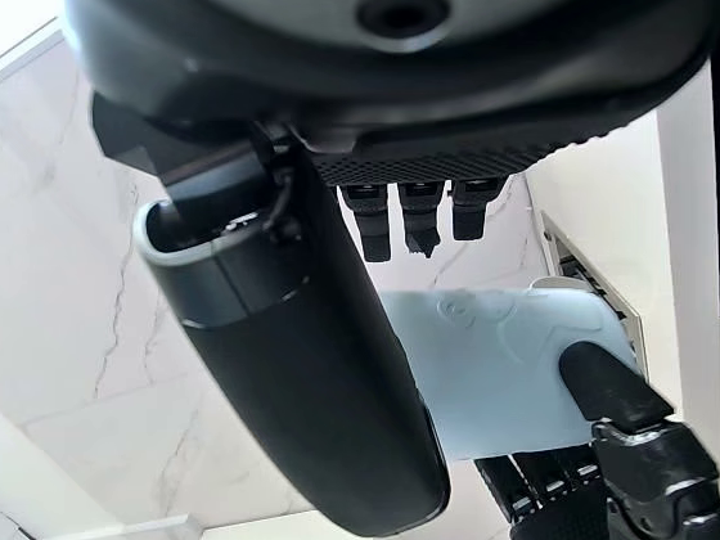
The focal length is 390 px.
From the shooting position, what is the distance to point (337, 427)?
0.261ft

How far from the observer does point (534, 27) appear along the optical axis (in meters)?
0.046

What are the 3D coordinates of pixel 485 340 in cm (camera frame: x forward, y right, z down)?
(15.0, 4.9, 2.7)

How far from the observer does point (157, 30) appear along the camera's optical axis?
4.6cm

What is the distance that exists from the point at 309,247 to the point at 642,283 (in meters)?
0.494

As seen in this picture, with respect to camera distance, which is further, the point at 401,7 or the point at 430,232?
the point at 430,232

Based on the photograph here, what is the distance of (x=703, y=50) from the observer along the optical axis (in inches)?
2.01

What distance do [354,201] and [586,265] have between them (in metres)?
0.583

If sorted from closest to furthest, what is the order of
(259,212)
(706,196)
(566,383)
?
(259,212) < (566,383) < (706,196)

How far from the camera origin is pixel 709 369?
404mm

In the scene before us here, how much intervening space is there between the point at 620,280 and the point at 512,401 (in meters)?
0.450

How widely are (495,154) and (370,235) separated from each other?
10.2 cm

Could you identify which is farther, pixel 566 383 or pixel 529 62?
pixel 566 383

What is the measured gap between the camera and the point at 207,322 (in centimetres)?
6.8

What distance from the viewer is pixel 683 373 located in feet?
1.356

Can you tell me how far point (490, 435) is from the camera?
15.1 cm

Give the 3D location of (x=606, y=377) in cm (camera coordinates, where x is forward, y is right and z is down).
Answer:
(13.9, 8.9, 3.9)

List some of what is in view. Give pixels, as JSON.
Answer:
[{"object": "cup", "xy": [500, 369]}]
